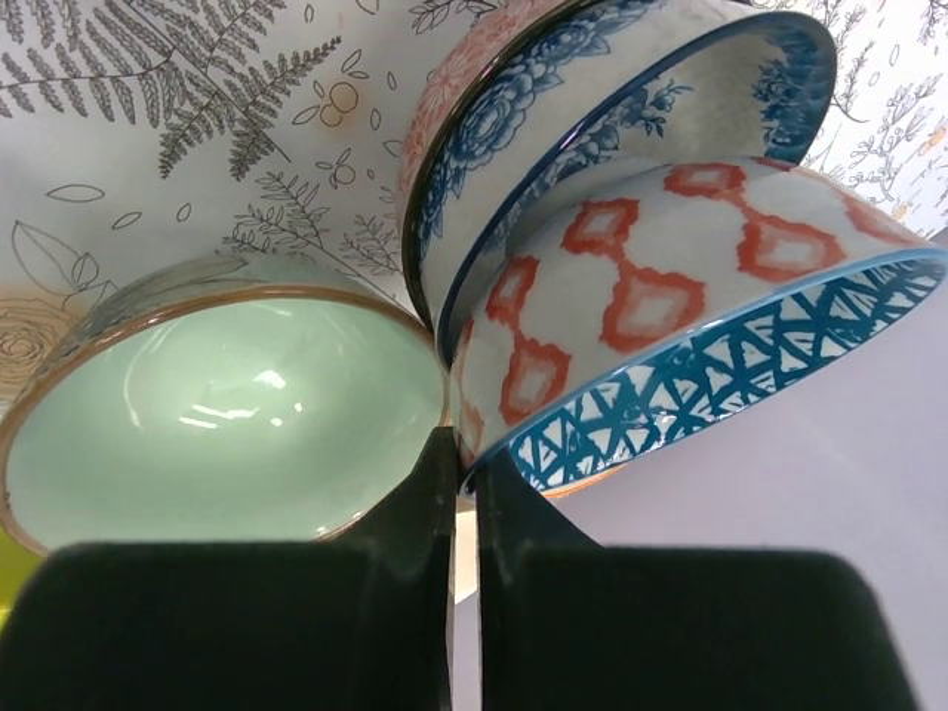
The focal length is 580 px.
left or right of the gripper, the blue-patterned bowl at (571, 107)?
Right, I think.

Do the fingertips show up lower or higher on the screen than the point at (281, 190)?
The fingertips are lower in the camera image.

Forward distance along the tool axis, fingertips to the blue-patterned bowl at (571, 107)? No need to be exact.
I'd say 2 centimeters.

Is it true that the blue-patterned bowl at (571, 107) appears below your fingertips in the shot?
No.

